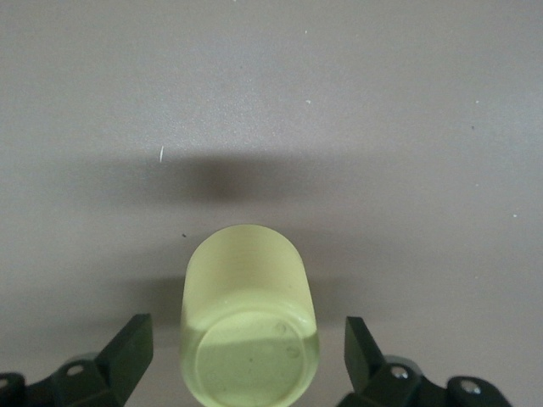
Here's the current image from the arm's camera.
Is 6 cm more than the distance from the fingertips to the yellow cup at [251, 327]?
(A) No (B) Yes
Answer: (B) Yes
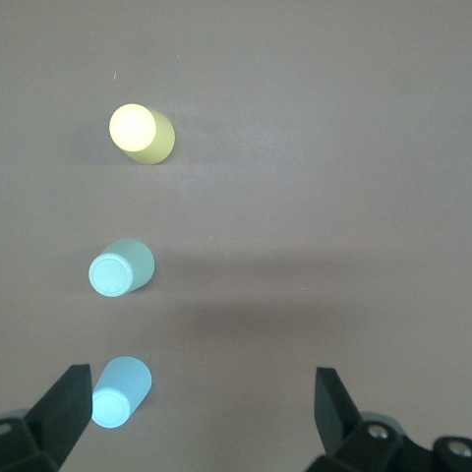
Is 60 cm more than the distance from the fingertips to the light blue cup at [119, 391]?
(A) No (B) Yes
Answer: (B) Yes
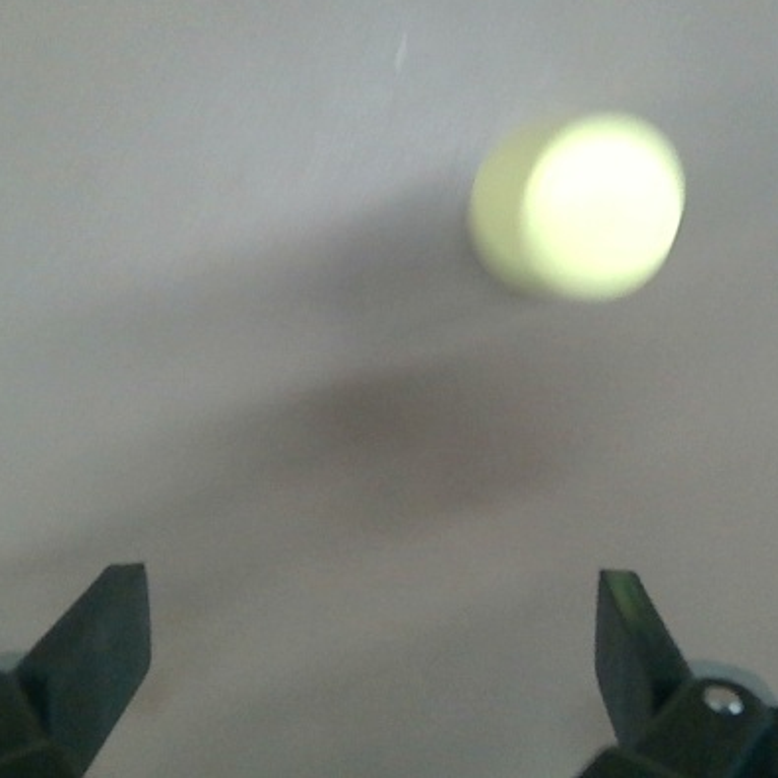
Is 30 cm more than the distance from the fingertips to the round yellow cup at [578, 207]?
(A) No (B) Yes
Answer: (B) Yes
